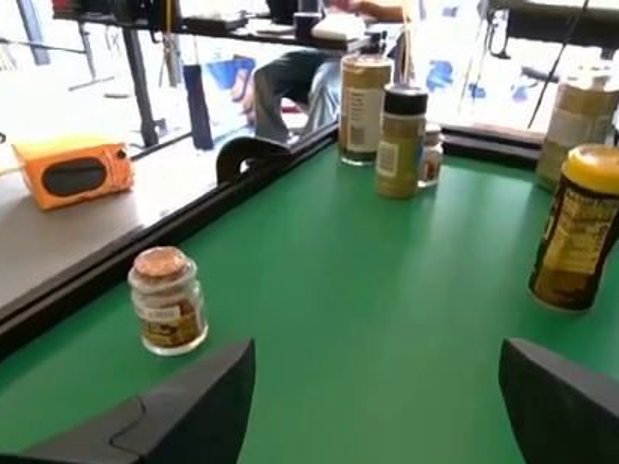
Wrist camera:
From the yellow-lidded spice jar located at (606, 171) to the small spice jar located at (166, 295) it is 10.7 inches.
